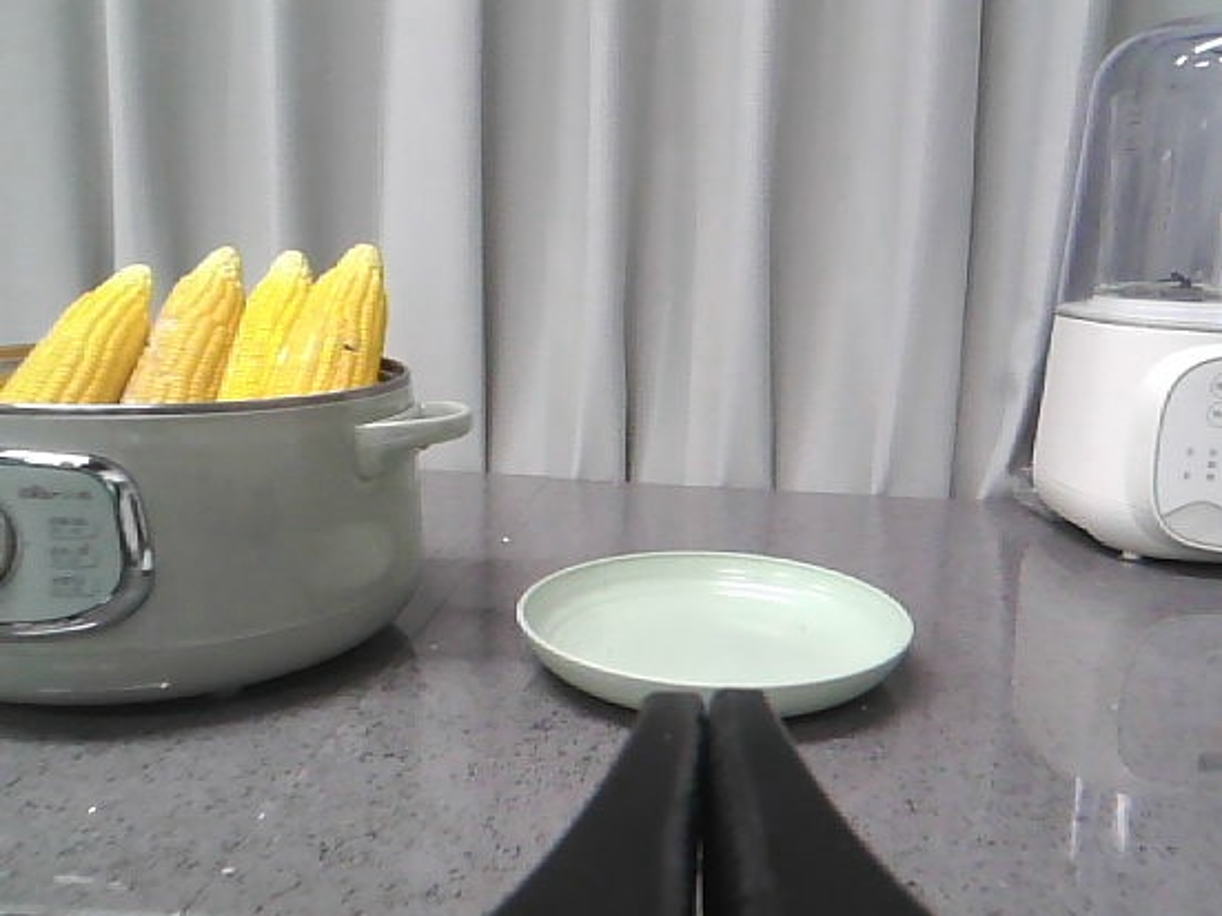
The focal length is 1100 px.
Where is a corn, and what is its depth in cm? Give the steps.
Position in the image: (80, 364)
Edge pixels: (59, 320), (126, 378)
Apparent size = sqrt((126 - 59)^2 + (378 - 320)^2) = 89 px
True size ≈ 4.4 cm
Distance = focal length * true size / apparent size = 1100 * 4.4 / 89 = 54.4 cm
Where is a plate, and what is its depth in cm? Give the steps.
Position in the image: (628, 626)
Edge pixels: (516, 620), (908, 642)
Apparent size = sqrt((908 - 516)^2 + (642 - 620)^2) = 393 px
True size ≈ 18.7 cm
Distance = focal length * true size / apparent size = 1100 * 18.7 / 393 = 52.3 cm
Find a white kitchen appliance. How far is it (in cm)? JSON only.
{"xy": [1209, 422], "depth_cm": 71.5}
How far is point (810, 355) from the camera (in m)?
0.937
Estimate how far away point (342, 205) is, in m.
0.916
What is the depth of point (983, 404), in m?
0.933
